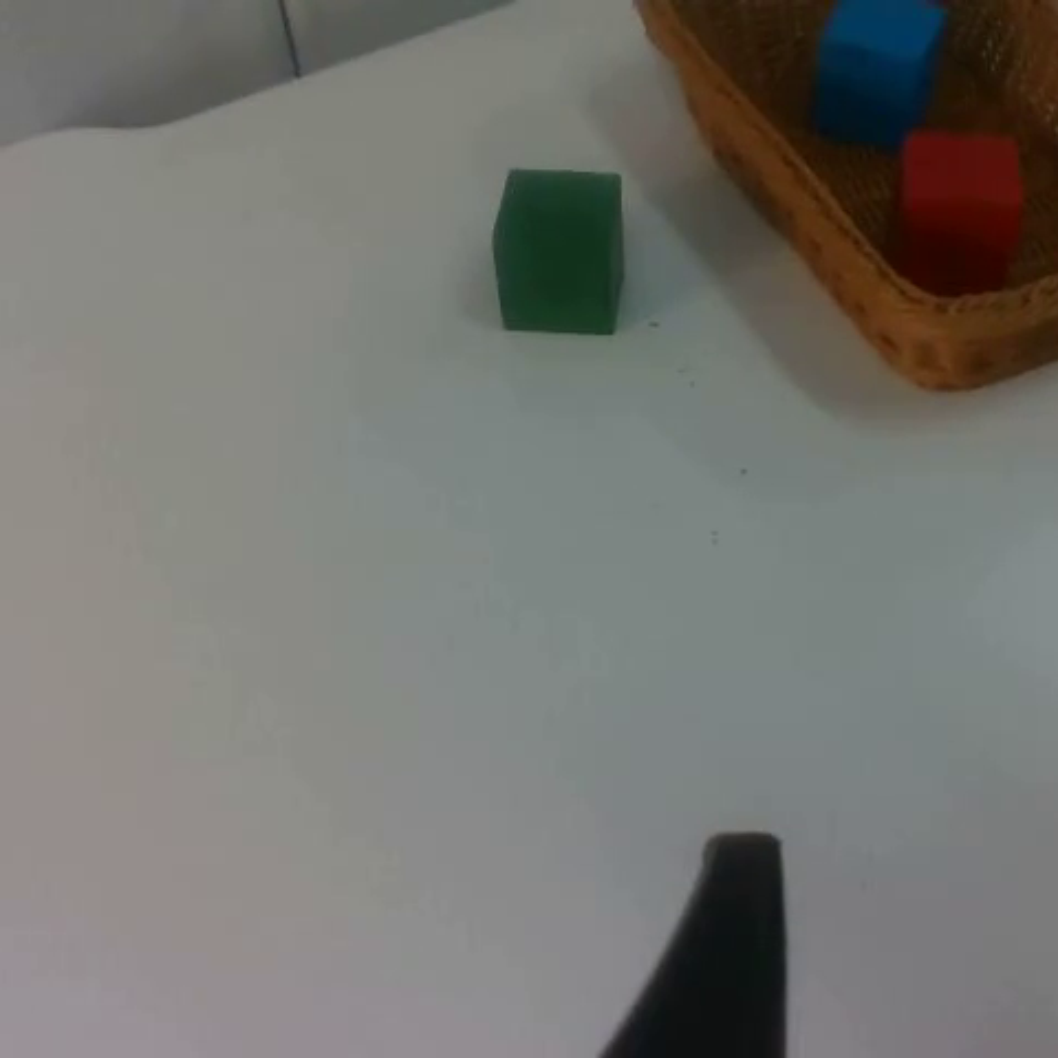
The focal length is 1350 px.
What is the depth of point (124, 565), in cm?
50.4
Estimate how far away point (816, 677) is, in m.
0.478
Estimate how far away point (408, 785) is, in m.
0.446
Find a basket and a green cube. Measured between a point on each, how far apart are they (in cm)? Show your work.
Basket: at (1054, 331), depth ≈ 55.6 cm
Green cube: at (558, 247), depth ≈ 55.8 cm
Gap in the image plane ≈ 20.6 cm
Depth gap = 55.8 - 55.6 = 0.2 cm
Total distance = sqrt(gap in the image plane^2 + depth gap^2) = sqrt(20.6^2 + 0.2^2) = 20.6 cm
